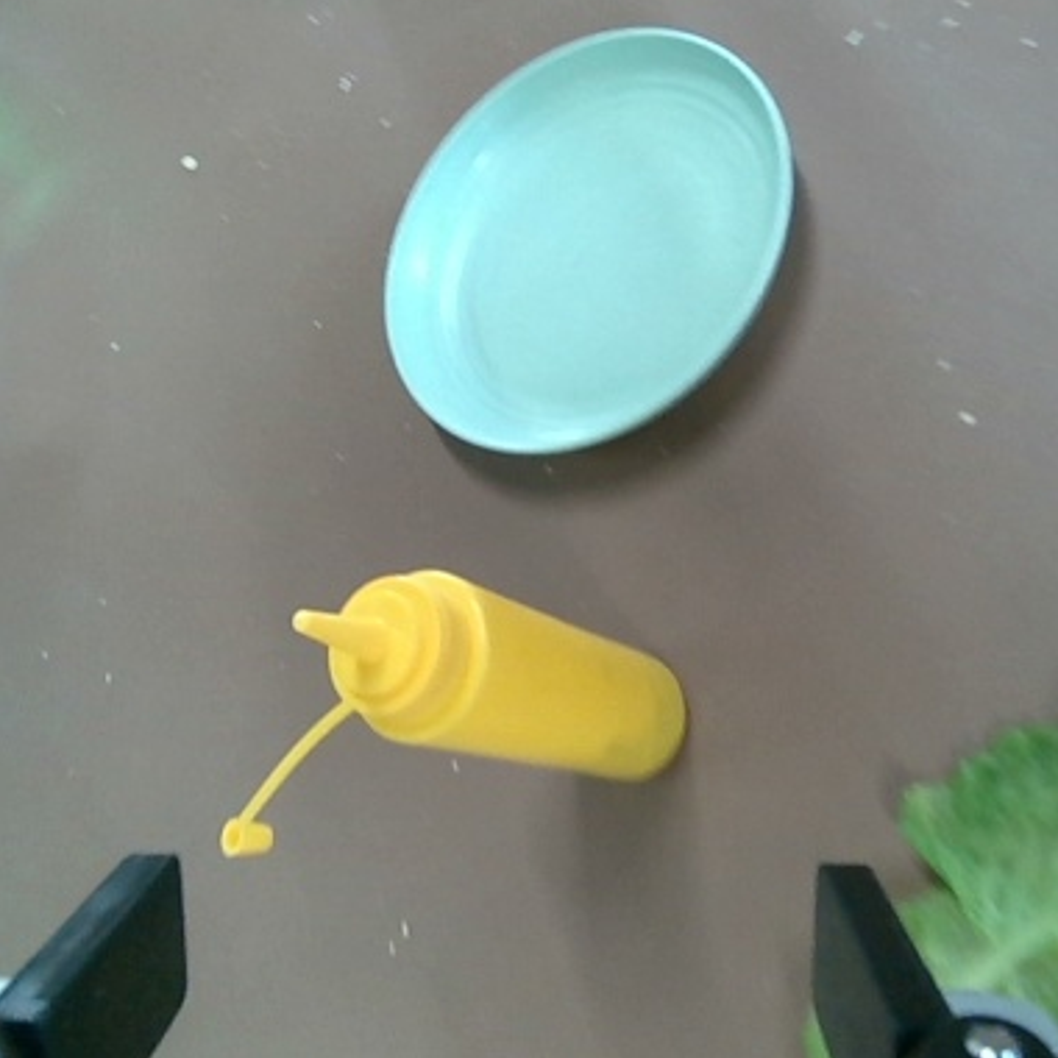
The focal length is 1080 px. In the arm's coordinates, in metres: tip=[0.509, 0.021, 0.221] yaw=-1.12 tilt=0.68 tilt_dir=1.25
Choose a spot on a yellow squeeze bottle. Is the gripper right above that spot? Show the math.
Yellow squeeze bottle: at (446, 664)
Spot straight below the gripper: (890, 870)
Error right in the image ≈ -0.071 m
Error up in the image ≈ 0.052 m
Image right, in the arm's axes = (cos(yaw), sin(yaw)) = (cos(-1.12), sin(-1.12)) = (0.436, -0.900)
Image up, in the arm's axes = (-sin(yaw), cos(yaw)) = (0.900, 0.436)
Move = error right · image right + error up · image up = -0.071 · (0.436, -0.900) + 0.052 · (0.900, 0.436) = (0.016, 0.087) m
Target = tip + move = (0.509, 0.021) + (0.016, 0.087) = (0.525, 0.108) m
Length of the move = √(0.016² + 0.087²) = 0.088 m
Lined up (within 0.02 m)? 0.088 ≥ 0.02, so no
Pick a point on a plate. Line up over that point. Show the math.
Plate: at (588, 238)
Spot straight below the gripper: (890, 870)
Error right in the image ≈ -0.105 m
Error up in the image ≈ 0.269 m
Image right, in the arm's axes = (cos(yaw), sin(yaw)) = (cos(-1.12), sin(-1.12)) = (0.436, -0.900)
Image up, in the arm's axes = (-sin(yaw), cos(yaw)) = (0.900, 0.436)
Move = error right · image right + error up · image up = -0.105 · (0.436, -0.900) + 0.269 · (0.900, 0.436) = (0.196, 0.212) m
Target = tip + move = (0.509, 0.021) + (0.196, 0.212) = (0.705, 0.233) m
Length of the move = √(0.196² + 0.212²) = 0.289 m
Lined up to begin with (within 0.02 m)? 0.289 ≥ 0.02, so no
